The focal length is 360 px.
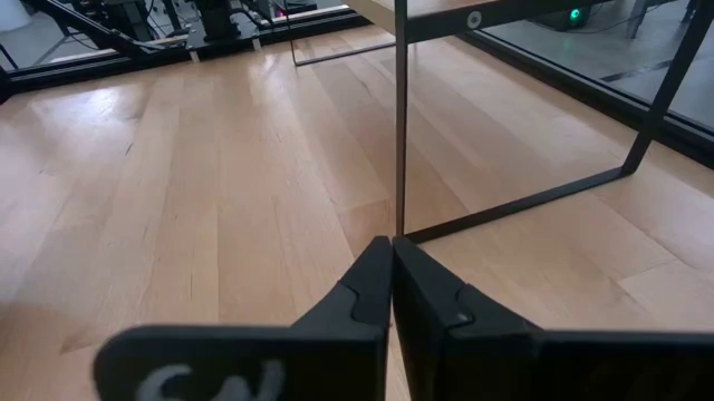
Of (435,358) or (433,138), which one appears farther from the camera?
(433,138)

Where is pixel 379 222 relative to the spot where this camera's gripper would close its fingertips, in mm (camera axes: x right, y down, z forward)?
(6, -3, 163)

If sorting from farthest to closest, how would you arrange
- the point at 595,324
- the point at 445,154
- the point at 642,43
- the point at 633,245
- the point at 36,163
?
the point at 642,43, the point at 36,163, the point at 445,154, the point at 633,245, the point at 595,324

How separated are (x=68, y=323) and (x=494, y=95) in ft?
1.429

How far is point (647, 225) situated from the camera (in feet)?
0.800

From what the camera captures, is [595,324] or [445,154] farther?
[445,154]

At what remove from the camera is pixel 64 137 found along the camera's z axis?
0.445m

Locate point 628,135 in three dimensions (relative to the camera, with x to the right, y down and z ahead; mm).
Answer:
(246, -60, 325)

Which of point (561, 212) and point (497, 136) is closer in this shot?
point (561, 212)

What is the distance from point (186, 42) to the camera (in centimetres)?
62.2

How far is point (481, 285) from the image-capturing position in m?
0.221

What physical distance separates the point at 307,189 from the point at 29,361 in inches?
8.25

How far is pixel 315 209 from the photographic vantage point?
0.953 feet

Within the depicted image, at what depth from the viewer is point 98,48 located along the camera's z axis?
0.658 metres

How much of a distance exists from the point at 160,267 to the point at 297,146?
0.172 meters

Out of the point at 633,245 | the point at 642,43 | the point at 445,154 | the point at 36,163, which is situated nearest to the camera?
the point at 633,245

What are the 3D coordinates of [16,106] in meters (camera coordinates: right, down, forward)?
(-0.522, -0.146, 0.546)

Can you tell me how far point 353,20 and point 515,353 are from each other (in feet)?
2.403

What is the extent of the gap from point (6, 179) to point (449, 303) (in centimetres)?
50.2

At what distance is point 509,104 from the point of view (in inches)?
15.38

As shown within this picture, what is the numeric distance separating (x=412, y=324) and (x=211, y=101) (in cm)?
47.9

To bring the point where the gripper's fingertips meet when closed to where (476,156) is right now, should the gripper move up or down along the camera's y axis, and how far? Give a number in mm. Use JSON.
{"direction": "up", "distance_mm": 59}

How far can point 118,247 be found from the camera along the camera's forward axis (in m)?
0.280

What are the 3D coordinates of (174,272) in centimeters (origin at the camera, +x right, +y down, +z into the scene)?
(-13.1, 5.0, 25.5)

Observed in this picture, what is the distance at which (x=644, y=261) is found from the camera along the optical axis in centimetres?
22.2

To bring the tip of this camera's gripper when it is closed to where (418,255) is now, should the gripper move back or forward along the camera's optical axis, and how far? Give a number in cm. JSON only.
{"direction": "back", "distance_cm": 1.9}

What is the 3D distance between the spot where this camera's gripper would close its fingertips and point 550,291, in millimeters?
151
